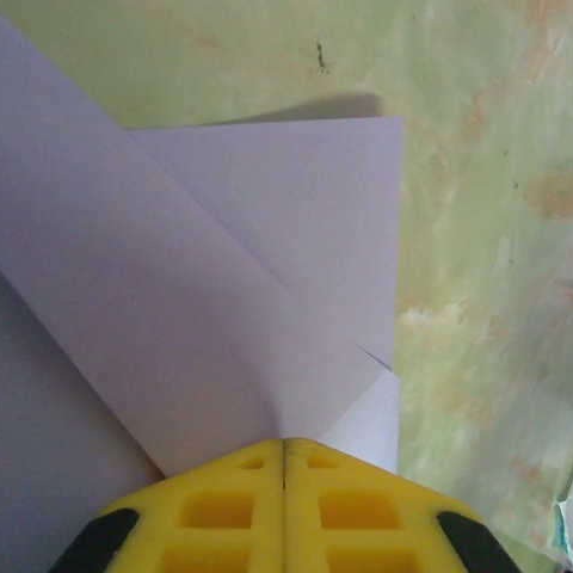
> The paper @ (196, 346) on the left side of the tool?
Yes
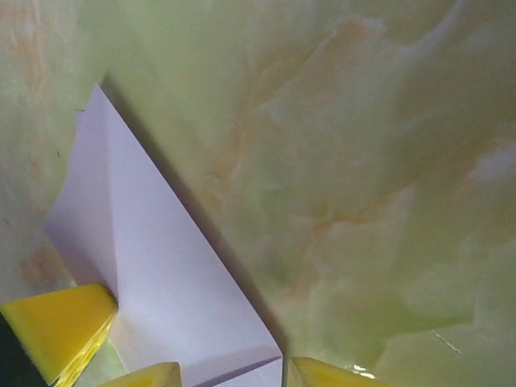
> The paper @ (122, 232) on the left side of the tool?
Yes
